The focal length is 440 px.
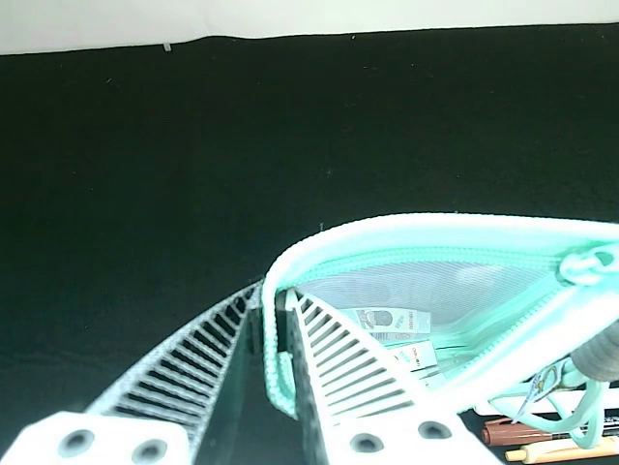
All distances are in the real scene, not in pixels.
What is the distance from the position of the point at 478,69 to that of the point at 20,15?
1.053 ft

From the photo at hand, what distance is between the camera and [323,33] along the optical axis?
0.311 meters

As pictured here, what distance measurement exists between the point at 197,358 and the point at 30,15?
321 millimetres

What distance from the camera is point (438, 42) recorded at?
11.96 inches

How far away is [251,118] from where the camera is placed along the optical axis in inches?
11.62

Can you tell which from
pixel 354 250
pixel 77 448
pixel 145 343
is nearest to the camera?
pixel 77 448

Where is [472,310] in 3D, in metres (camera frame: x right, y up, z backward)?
(0.065, -0.031, -0.166)

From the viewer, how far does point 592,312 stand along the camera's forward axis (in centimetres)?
13.8

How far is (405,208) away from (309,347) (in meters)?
0.196

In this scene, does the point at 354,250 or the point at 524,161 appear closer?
the point at 354,250

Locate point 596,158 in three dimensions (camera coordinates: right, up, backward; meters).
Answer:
(0.195, 0.045, -0.290)

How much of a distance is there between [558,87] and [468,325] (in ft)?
0.708

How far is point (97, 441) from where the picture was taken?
7.2 cm

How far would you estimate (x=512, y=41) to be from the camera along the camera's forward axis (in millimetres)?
304

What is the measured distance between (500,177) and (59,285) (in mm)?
290

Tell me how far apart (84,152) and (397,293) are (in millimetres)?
230

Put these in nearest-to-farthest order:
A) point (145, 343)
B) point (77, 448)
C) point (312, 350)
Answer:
point (77, 448)
point (312, 350)
point (145, 343)

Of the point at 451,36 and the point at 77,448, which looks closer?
the point at 77,448

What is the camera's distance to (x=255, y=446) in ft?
0.859

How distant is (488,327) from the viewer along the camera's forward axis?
164 mm

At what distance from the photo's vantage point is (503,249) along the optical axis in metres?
0.146

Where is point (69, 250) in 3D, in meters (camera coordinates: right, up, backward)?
(-0.147, -0.015, -0.282)

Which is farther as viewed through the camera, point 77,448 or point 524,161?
point 524,161
